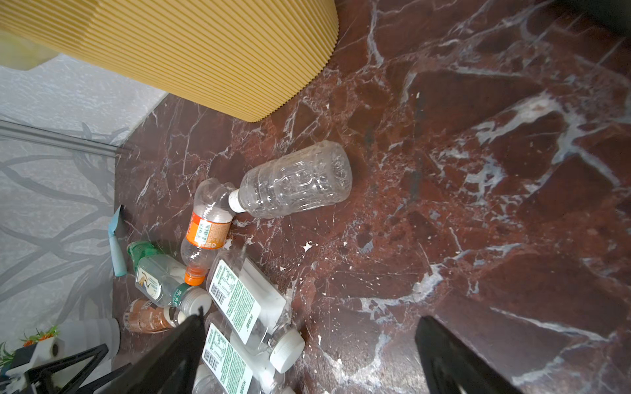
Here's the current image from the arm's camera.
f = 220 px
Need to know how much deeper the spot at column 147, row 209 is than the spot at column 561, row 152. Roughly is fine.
15 inches
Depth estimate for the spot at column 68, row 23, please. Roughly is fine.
6 inches
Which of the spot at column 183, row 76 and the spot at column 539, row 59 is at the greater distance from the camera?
the spot at column 183, row 76
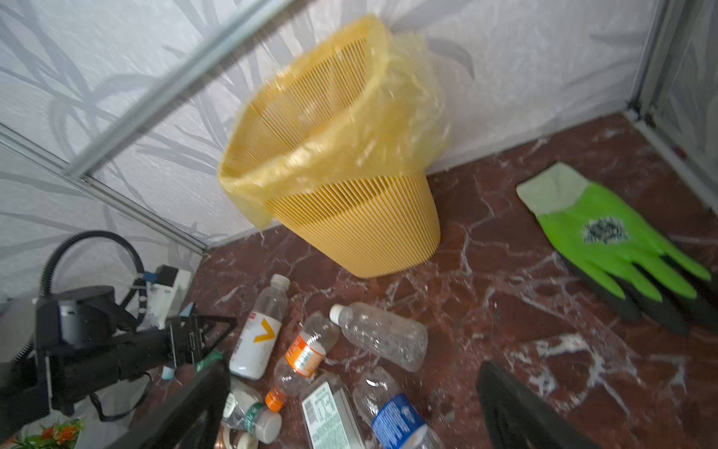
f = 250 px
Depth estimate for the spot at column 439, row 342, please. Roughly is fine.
15 inches
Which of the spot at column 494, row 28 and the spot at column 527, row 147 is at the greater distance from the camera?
the spot at column 527, row 147
